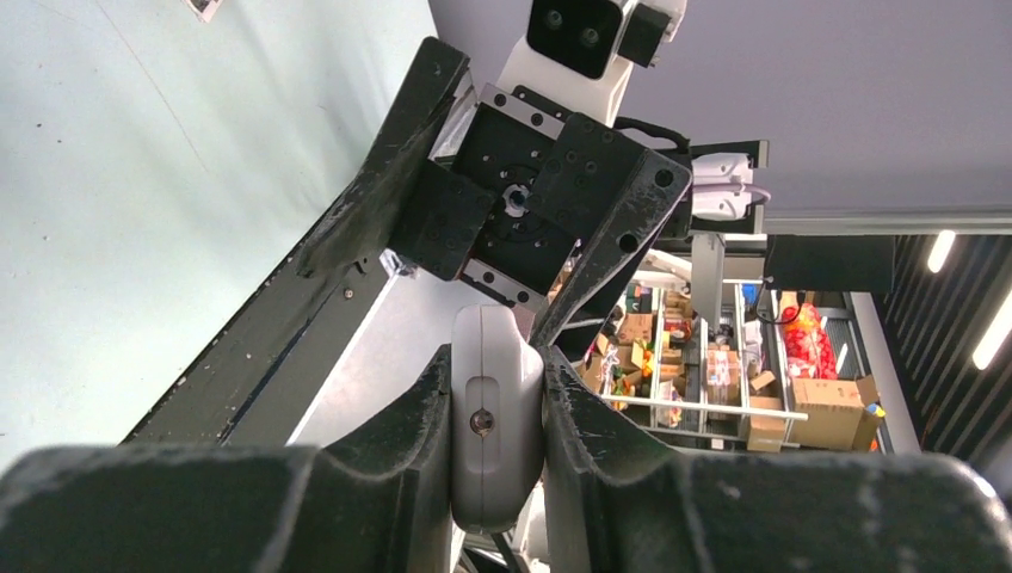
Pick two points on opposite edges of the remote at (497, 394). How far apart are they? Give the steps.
Physical size ≈ 4.6 cm
Endpoints: (497, 305), (497, 531)
Apparent size = 531 - 305 = 226 px
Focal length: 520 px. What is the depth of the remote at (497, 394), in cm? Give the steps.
Depth = focal length · physical size / apparent size = 520 · 4.6 / 226 = 10.6 cm
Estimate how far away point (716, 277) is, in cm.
111.4
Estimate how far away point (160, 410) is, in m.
0.34
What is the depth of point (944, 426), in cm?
352.2
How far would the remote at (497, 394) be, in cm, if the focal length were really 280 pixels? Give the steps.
Depth = focal length · physical size / apparent size = 280 · 4.6 / 226 = 5.7 cm
